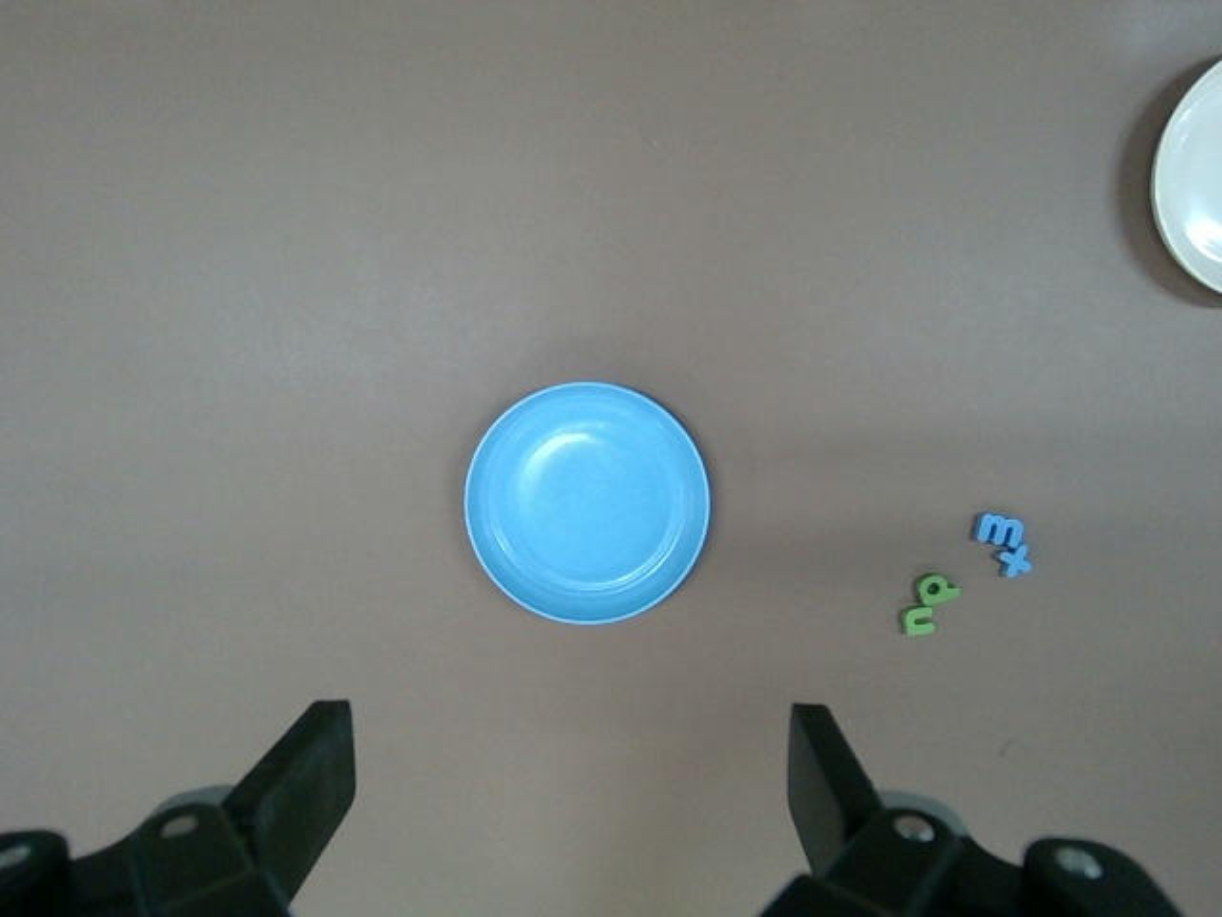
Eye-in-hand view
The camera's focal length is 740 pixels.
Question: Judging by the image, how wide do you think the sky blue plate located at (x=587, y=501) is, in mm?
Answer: 201 mm

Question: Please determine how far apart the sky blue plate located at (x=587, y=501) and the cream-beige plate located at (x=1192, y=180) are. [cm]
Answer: 54.1 cm

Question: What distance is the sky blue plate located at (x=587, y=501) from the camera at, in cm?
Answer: 62.2 cm

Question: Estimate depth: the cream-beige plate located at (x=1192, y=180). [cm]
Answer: 57.5 cm

